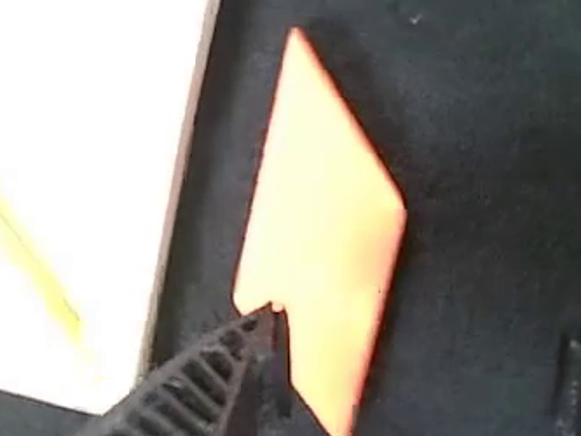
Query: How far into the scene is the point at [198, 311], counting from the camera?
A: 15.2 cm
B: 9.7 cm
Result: A
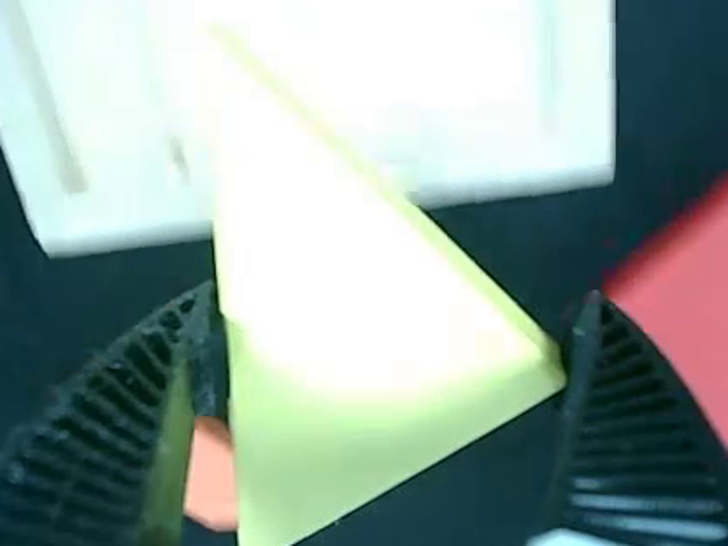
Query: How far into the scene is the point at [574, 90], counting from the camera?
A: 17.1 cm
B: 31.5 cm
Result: A
